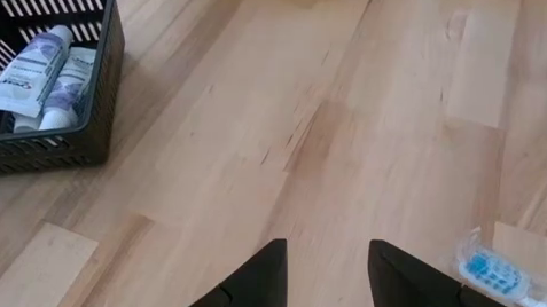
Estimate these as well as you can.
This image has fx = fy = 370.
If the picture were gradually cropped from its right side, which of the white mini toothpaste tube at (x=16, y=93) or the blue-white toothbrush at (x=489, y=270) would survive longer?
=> the white mini toothpaste tube
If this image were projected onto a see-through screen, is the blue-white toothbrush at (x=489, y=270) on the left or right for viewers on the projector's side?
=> right
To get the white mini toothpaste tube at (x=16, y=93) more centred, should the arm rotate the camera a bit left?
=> yes
